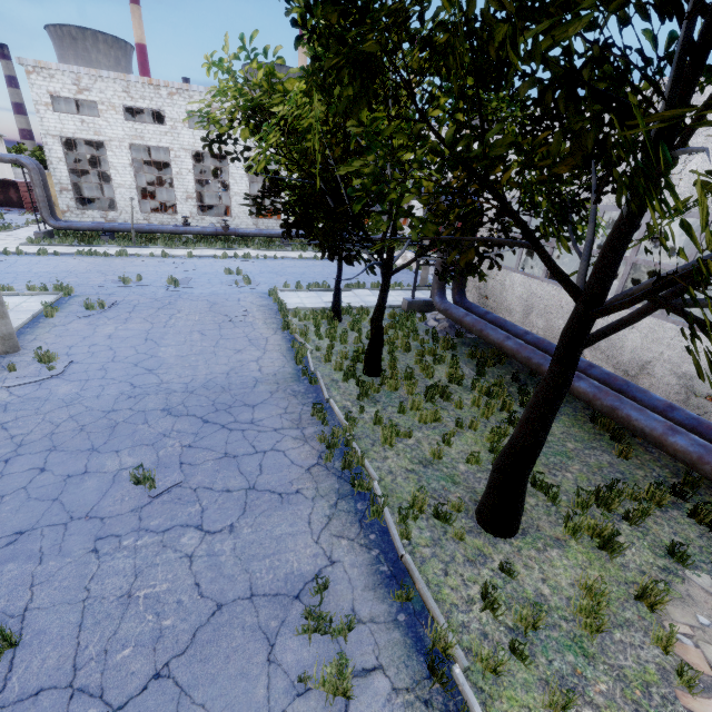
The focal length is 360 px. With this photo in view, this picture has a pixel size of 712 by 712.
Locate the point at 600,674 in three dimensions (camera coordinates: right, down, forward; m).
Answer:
(2.96, 3.86, 4.31)

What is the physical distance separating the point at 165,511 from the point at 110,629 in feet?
5.75

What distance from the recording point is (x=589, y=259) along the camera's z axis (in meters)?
4.92

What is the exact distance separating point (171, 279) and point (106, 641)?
1652cm

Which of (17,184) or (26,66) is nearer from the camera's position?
(26,66)

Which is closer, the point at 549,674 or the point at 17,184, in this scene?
the point at 549,674

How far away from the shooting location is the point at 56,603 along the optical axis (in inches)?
179

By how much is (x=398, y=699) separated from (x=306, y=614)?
1.33m

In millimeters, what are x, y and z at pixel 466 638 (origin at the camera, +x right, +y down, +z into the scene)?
(1416, 3608, 4555)

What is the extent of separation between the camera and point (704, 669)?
4430mm

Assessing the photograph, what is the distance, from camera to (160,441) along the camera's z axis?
24.4ft

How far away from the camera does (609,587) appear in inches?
209

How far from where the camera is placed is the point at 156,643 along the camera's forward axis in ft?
13.9

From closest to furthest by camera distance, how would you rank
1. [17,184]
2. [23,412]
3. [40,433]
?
[40,433], [23,412], [17,184]

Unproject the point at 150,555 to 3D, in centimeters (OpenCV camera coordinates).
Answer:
(-301, 293, 521)

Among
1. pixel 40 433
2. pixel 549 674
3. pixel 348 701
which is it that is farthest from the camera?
pixel 40 433

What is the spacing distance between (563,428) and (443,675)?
6801 mm

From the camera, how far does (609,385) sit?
8977 millimetres

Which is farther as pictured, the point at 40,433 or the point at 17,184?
the point at 17,184

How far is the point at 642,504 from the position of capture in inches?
257

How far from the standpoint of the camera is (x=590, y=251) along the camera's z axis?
16.2 feet

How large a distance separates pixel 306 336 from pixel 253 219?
24.8 meters

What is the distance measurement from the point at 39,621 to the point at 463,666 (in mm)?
5156
